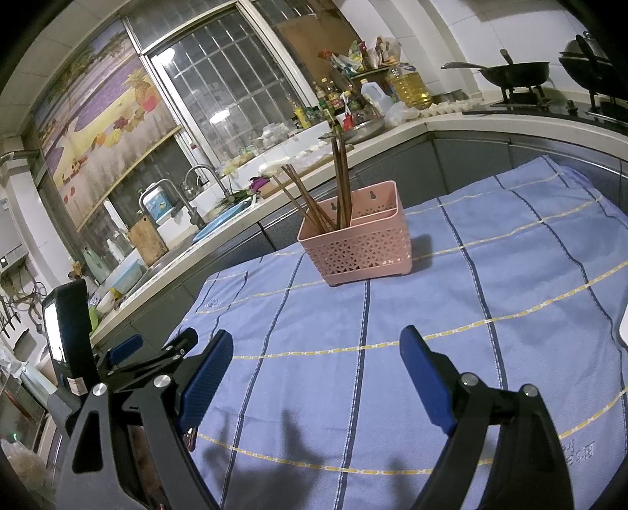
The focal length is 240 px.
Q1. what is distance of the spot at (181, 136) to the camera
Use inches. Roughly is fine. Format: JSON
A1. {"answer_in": 42}

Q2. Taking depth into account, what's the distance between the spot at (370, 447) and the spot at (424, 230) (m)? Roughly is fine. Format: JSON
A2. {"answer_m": 0.37}

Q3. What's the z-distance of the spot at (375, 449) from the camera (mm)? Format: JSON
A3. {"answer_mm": 188}

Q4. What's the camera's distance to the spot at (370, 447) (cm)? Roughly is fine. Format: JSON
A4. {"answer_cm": 19}

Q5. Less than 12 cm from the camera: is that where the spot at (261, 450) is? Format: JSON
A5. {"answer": false}

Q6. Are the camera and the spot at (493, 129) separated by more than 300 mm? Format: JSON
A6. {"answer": true}

